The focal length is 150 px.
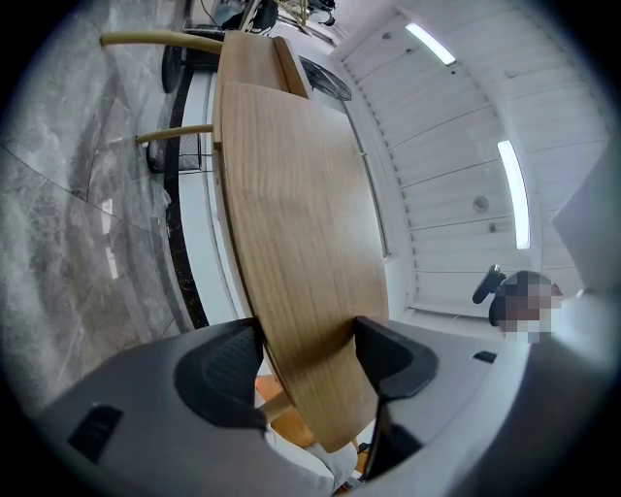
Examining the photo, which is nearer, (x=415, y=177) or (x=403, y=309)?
(x=415, y=177)

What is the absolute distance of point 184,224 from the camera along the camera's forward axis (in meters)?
0.708

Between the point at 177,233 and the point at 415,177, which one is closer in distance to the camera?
the point at 177,233

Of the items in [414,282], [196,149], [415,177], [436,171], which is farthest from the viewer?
[414,282]

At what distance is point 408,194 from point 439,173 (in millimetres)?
553

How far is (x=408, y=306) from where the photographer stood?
219.1cm

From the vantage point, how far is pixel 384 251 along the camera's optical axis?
2161 millimetres

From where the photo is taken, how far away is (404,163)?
73.99 inches

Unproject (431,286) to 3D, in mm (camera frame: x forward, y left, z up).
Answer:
(1959, -1926, -609)

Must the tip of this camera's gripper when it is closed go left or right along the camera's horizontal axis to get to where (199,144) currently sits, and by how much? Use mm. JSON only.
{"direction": "left", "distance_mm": 732}

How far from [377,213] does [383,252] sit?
2.049 feet

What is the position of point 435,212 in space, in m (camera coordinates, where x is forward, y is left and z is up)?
(1.720, -1.769, 0.540)

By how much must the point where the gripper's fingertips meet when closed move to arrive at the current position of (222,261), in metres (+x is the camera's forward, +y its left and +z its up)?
(0.684, 0.545, -0.020)

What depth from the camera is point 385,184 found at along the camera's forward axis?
6.451 feet

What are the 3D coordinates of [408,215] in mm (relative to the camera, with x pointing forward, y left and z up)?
(2075, -1527, 537)

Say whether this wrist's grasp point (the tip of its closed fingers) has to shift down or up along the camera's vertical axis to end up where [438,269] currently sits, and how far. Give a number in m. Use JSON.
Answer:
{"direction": "down", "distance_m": 0.253}

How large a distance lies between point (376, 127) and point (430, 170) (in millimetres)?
1090

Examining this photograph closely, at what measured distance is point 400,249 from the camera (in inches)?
80.57

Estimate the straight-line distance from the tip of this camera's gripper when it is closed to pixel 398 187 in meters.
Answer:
2.518

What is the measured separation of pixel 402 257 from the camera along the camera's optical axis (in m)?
2.050

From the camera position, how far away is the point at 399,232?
201.1cm

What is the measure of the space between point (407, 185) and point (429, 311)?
2.064 metres

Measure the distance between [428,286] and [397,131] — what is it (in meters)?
2.570

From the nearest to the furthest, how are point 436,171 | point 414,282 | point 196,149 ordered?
1. point 196,149
2. point 436,171
3. point 414,282

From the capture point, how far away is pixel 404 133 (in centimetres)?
169.9

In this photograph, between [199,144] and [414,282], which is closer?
[199,144]

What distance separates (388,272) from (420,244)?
77.5 centimetres
